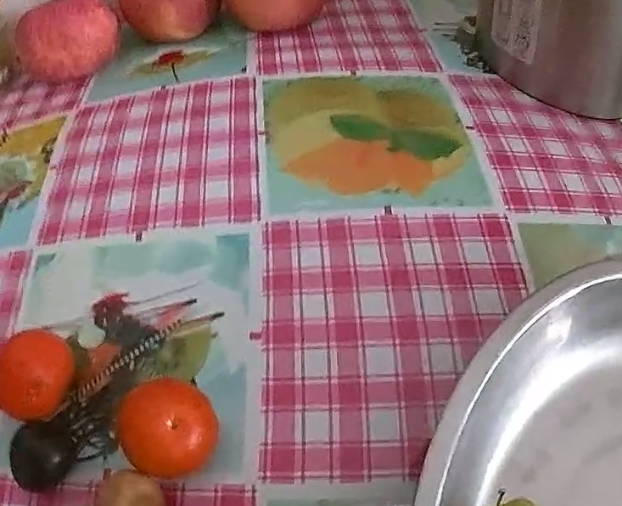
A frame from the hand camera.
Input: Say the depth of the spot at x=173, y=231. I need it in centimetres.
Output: approximately 25.0 cm
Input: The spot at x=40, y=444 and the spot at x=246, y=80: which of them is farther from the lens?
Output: the spot at x=246, y=80
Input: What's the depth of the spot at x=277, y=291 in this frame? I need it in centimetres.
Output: approximately 22.6 cm
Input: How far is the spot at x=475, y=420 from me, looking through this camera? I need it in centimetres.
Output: approximately 16.4 cm
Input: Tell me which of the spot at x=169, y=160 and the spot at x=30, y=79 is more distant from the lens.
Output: the spot at x=30, y=79
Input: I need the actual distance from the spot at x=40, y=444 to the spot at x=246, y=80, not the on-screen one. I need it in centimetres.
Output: approximately 24.9 cm
